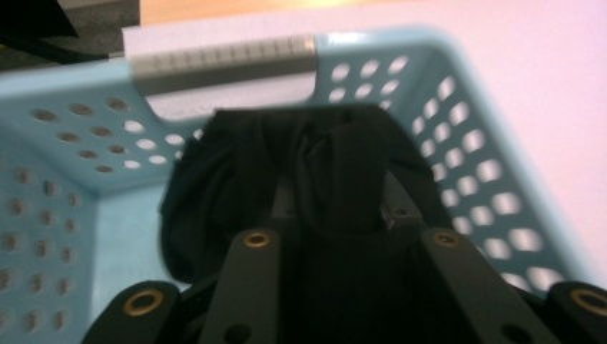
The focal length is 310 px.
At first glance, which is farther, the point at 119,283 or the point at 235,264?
the point at 119,283

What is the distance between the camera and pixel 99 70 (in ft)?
0.42

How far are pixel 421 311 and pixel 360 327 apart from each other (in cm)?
1.4

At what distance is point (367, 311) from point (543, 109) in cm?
25.2

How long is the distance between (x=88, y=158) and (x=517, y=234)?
20.3 cm

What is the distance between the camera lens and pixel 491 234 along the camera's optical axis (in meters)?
0.13

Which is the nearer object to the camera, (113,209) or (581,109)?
(113,209)

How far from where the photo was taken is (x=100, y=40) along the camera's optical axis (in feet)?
4.07

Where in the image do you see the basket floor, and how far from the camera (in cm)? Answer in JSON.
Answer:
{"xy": [108, 237], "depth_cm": 17.6}

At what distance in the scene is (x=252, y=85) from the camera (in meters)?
0.15

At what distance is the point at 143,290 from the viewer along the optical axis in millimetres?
61

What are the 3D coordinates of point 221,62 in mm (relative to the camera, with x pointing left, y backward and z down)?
(35, -133, -47)

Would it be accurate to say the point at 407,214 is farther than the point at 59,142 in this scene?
No

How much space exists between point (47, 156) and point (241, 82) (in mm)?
101

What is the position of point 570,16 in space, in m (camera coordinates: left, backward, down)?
(-0.246, -0.285, -0.144)

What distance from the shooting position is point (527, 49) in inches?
10.41

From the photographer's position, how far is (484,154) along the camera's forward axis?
131mm

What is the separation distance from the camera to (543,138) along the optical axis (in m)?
0.23

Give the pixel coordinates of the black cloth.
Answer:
(228,187)
